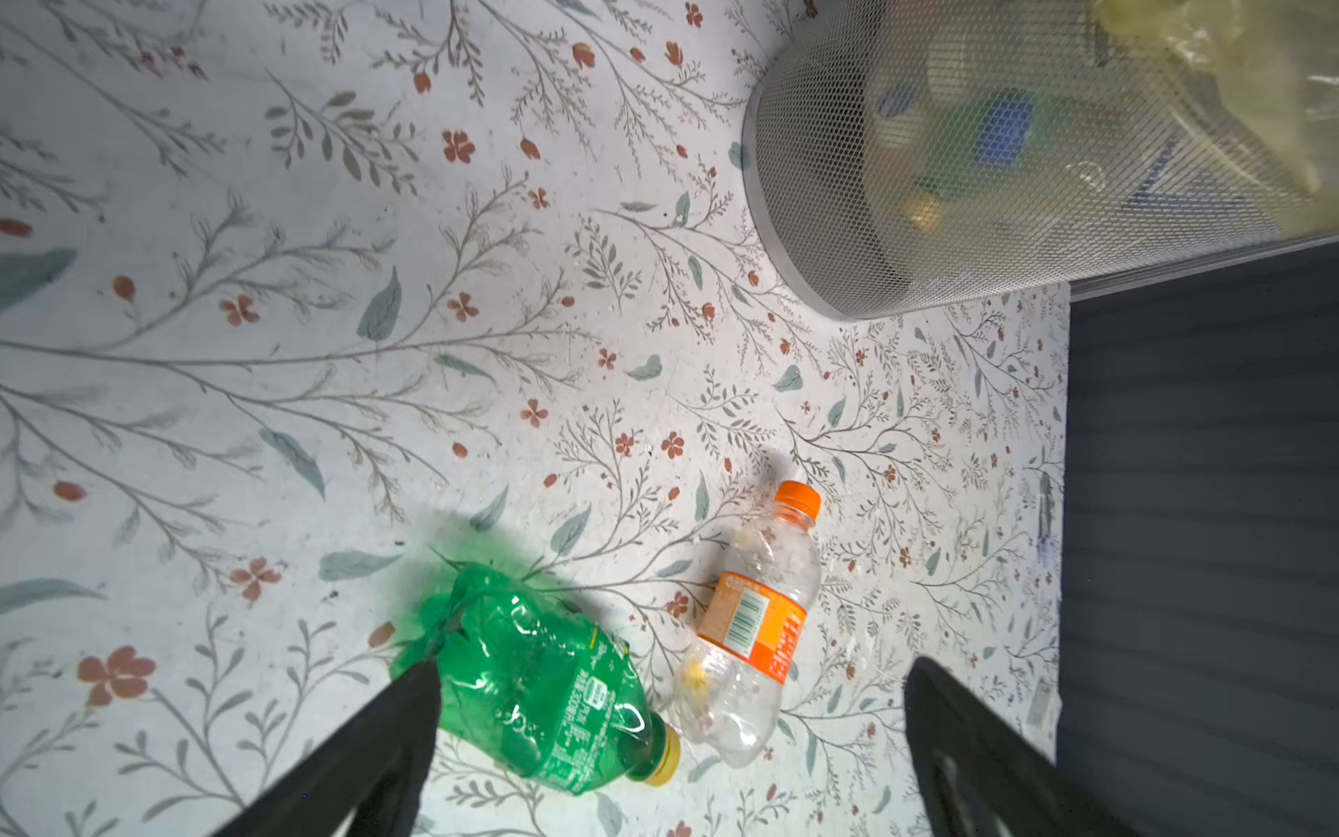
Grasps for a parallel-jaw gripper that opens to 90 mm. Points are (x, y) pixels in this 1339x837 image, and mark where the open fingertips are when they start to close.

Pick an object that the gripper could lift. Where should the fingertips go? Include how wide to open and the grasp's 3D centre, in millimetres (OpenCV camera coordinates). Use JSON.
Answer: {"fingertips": [[517, 781], [605, 601]], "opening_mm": 86, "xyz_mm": [-54, 129, 242]}

